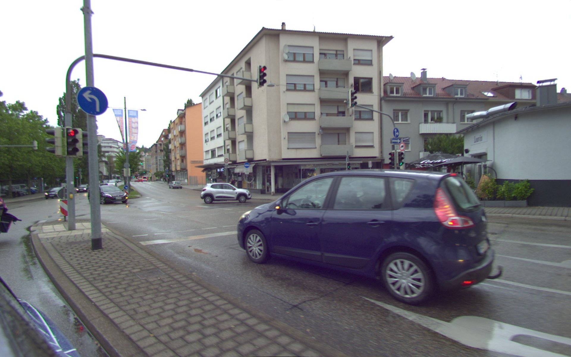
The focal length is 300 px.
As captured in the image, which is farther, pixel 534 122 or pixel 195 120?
pixel 195 120

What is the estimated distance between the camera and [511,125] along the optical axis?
14015mm

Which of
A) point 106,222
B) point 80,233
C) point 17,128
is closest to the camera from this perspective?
point 80,233

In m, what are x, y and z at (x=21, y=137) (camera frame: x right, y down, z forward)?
(-35.00, -5.20, 40.06)

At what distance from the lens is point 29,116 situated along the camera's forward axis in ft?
151

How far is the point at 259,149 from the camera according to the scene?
3200 centimetres

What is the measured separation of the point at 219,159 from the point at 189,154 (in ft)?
85.8

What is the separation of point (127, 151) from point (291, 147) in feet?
81.9

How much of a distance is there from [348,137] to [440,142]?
9.00 metres

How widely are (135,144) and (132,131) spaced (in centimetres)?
155

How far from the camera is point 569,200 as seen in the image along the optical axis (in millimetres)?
12174

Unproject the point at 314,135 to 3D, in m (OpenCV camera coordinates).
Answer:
(3.44, -4.21, 30.68)

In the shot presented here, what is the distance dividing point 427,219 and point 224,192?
18811 millimetres

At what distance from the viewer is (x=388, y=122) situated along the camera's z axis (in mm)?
32083

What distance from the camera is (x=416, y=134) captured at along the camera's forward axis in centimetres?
3275

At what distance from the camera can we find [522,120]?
44.1 feet

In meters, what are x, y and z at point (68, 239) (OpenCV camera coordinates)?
(-5.44, 1.55, 7.60)

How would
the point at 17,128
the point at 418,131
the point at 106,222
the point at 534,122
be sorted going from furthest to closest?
the point at 17,128, the point at 418,131, the point at 534,122, the point at 106,222

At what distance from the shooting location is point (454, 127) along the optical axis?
32.8 metres

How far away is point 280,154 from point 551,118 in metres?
21.3

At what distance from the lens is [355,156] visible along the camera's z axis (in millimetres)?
31433

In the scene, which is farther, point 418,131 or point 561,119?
point 418,131
